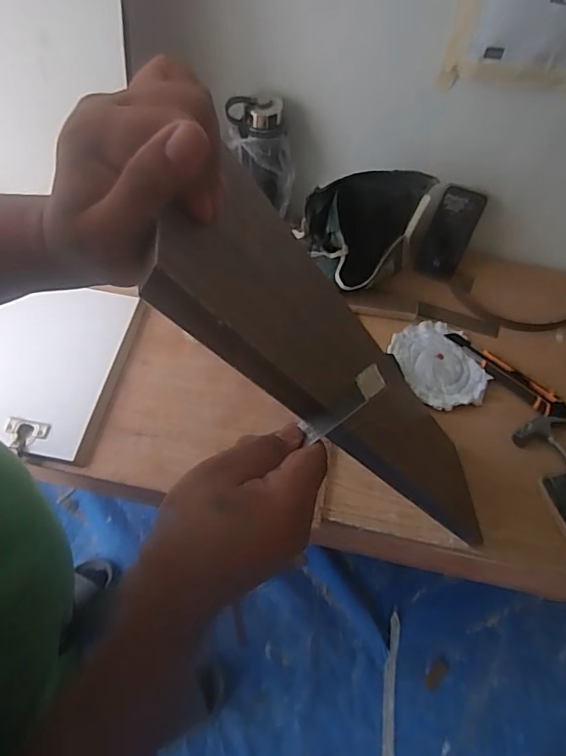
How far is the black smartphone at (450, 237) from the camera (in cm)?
97.1
